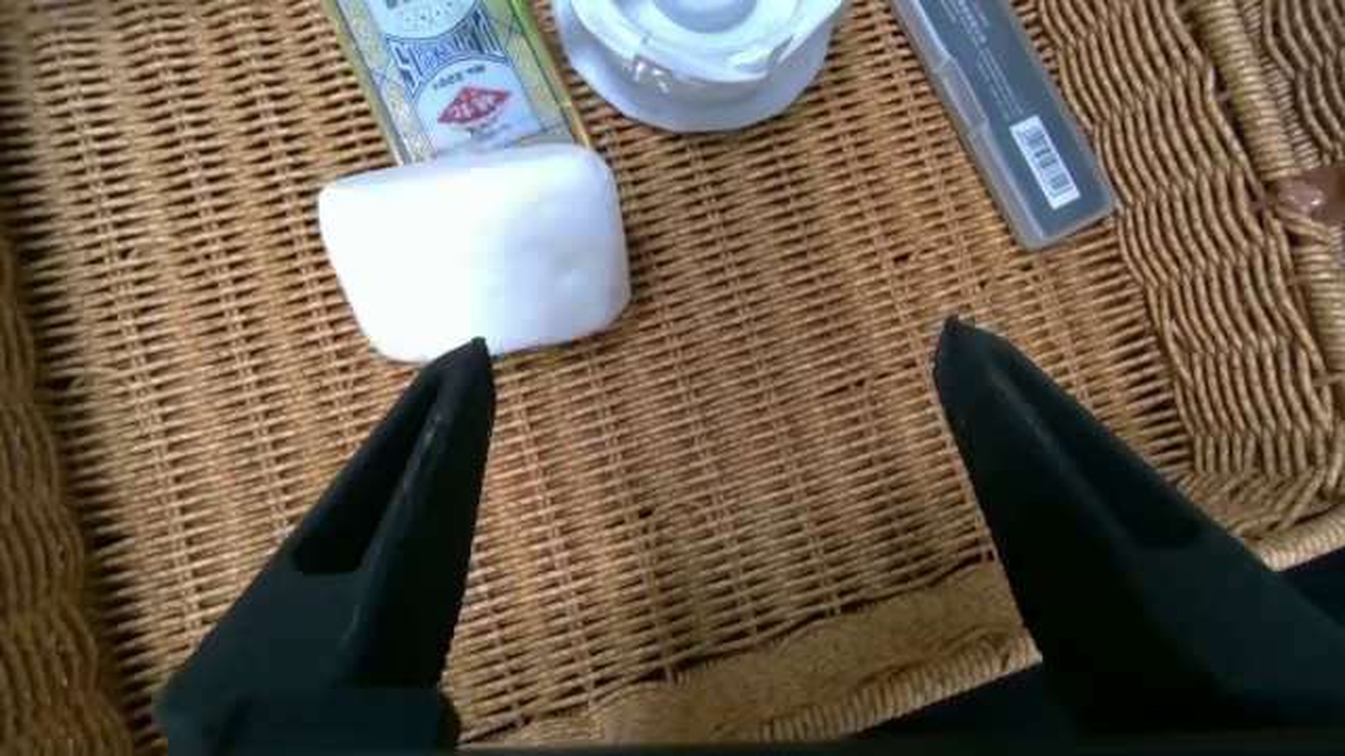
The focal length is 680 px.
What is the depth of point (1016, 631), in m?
0.187
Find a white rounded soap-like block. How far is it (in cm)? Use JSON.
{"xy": [476, 250], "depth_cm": 18.7}
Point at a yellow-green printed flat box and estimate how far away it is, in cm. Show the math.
Location: (446, 74)
Opposite edges: (362, 83), (545, 59)
Size in the image = √((545 − 362)² + (83 − 59)²) = 185 px
Physical size ≈ 6.1 cm
Depth = focal length × physical size / size in the image = 680 × 6.1 / 185 = 22.4 cm
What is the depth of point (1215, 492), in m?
0.226
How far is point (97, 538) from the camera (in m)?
0.216
